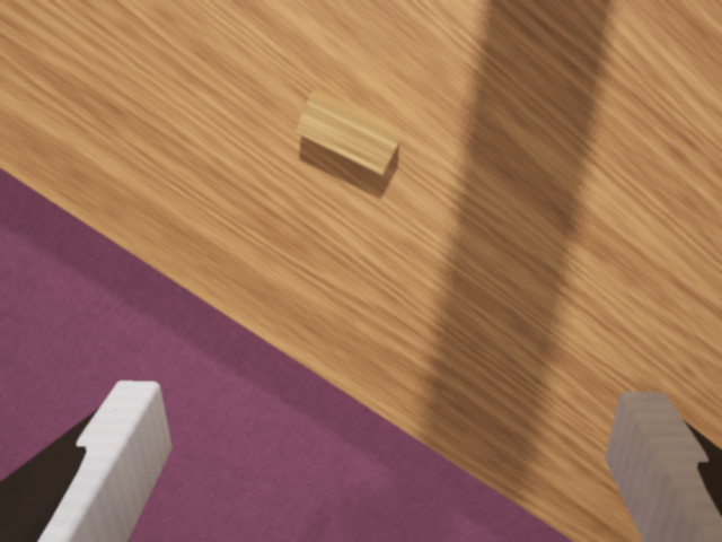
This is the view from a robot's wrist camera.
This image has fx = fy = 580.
Quick one: depth of the block at (348, 131)?
a. 141 mm
b. 310 mm
b

Quick one: depth of the spot at pixel (246, 17)?
a. 317 mm
b. 174 mm
c. 577 mm
d. 1051 mm
a

Quick one: depth of the spot at pixel (720, 58)?
a. 309 mm
b. 69 mm
c. 146 mm
a

Quick one: depth of the spot at pixel (525, 138)?
a. 181 mm
b. 334 mm
c. 98 mm
d. 53 mm
b

